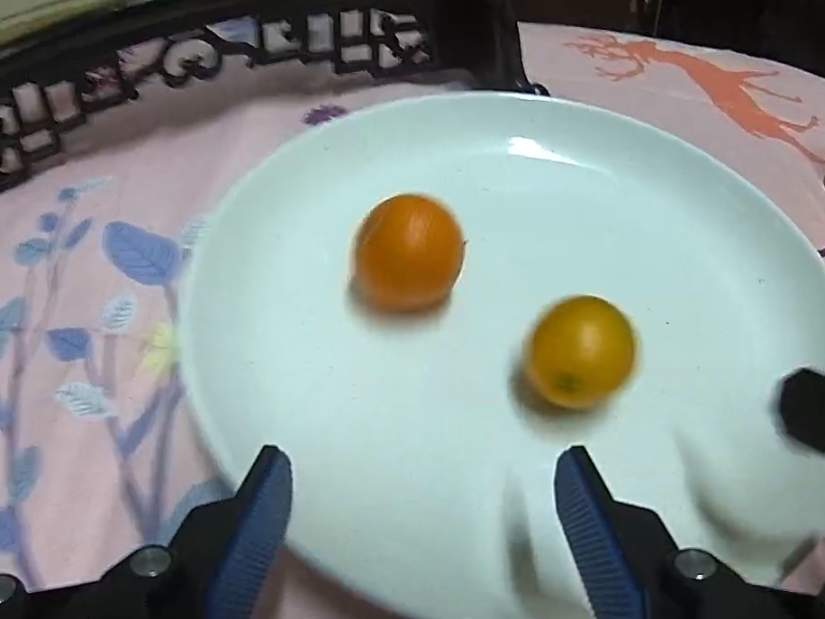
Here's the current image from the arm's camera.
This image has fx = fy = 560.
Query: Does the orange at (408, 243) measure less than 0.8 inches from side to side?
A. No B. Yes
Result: A. No
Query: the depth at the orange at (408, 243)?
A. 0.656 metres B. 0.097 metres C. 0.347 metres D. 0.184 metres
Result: D. 0.184 metres
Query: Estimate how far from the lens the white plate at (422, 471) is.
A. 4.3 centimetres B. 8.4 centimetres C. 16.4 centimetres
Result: C. 16.4 centimetres
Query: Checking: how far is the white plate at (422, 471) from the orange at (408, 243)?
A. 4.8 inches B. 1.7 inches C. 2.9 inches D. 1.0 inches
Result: C. 2.9 inches
